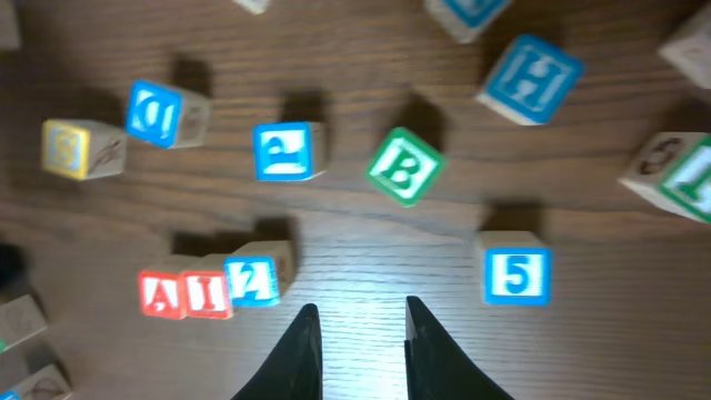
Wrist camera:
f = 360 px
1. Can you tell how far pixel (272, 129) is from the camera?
186 mm
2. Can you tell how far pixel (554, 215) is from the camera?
198 mm
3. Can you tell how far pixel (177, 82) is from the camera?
223 mm
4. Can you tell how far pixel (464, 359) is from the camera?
63 mm
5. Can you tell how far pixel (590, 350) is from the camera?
209 mm
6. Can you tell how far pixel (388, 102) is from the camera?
202 mm
